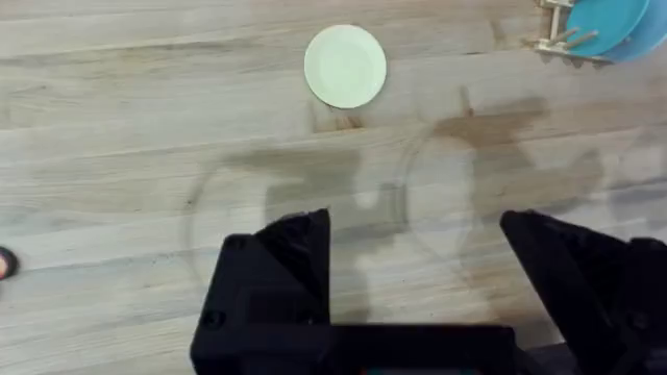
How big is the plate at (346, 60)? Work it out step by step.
Actual size ≈ 11.3 cm
Edges: (345, 25), (345, 107)
Apparent size = 107 - 25 = 82 px
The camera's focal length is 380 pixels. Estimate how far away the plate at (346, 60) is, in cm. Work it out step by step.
Distance = focal length · actual size / apparent size = 380 · 11.3 / 82 = 52.4 cm
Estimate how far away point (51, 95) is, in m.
0.493
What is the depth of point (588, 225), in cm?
58.1
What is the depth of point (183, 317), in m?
0.520
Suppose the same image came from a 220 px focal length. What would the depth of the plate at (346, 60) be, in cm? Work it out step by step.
Distance = focal length · actual size / apparent size = 220 · 11.3 / 82 = 30.3 cm
